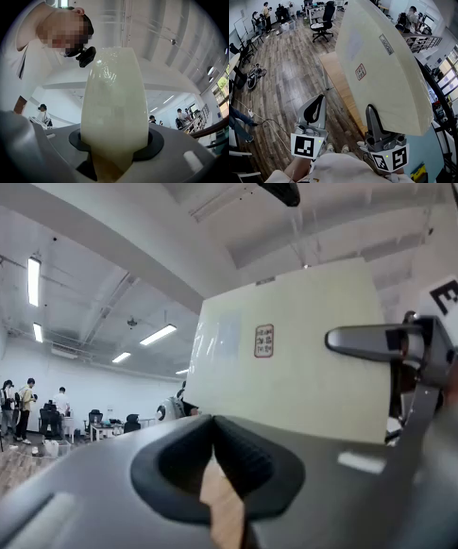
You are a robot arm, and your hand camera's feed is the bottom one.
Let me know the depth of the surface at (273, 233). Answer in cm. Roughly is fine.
177 centimeters
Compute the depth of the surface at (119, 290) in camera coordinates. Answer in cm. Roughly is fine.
219 centimeters
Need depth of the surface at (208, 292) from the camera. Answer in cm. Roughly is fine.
125 centimeters
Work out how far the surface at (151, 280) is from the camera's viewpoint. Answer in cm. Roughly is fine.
86 centimeters
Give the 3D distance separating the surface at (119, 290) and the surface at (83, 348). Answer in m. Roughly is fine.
3.39 meters
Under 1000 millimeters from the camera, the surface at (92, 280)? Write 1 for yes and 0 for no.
0
